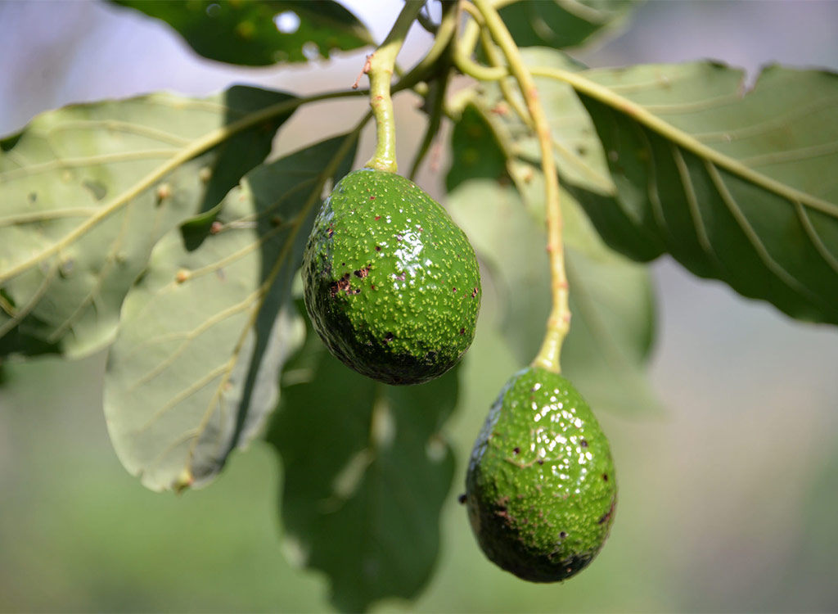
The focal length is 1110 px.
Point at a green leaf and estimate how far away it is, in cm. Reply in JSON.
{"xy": [215, 324], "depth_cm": 52.0}
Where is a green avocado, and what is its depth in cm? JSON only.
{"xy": [540, 479], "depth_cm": 44.7}
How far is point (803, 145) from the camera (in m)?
0.517
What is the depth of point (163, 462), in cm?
52.7
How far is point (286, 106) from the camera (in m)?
0.555
